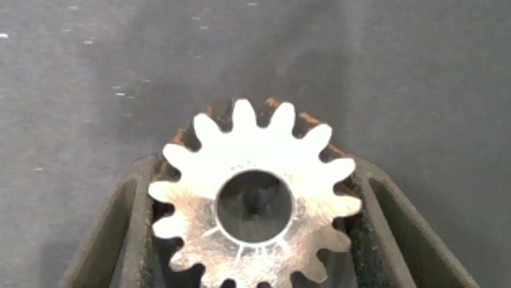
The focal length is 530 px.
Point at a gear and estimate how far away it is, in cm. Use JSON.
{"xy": [258, 205], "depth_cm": 11.8}
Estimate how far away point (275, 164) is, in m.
0.105
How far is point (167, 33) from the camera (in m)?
0.122
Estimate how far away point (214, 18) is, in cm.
12.1
